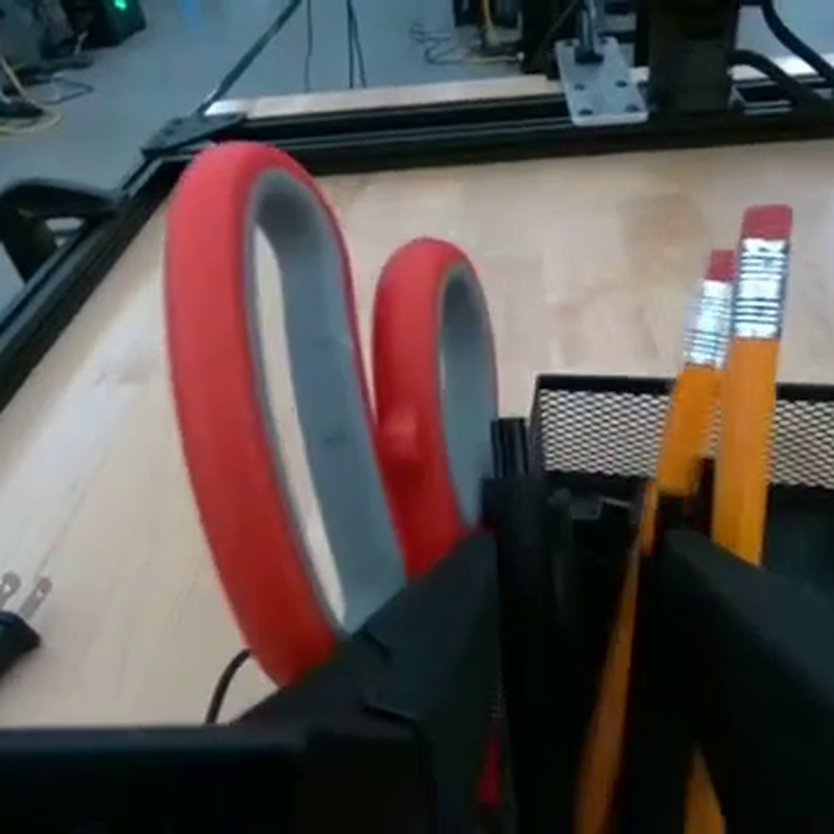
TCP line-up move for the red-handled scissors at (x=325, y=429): 0.03 meters left, 0.02 meters up
